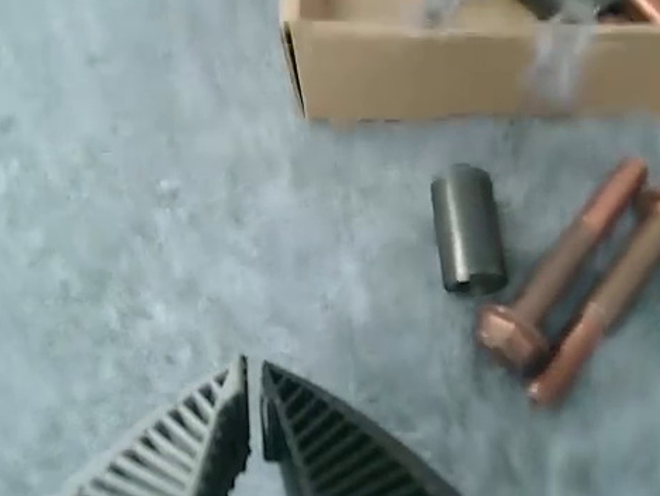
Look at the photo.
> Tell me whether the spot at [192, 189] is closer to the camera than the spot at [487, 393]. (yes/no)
no
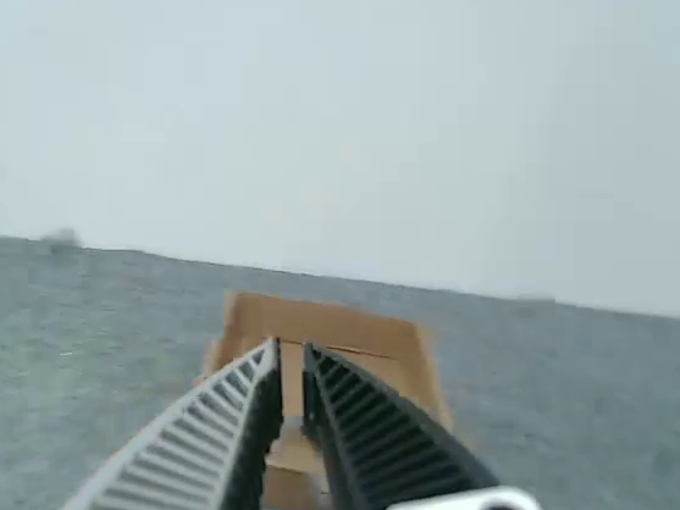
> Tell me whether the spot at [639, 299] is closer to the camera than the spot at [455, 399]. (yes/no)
no
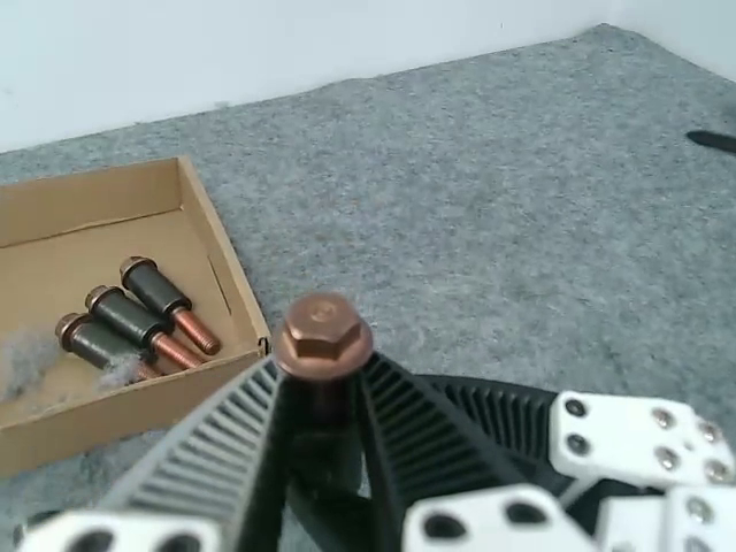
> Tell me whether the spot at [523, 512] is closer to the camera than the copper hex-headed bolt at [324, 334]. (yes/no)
yes
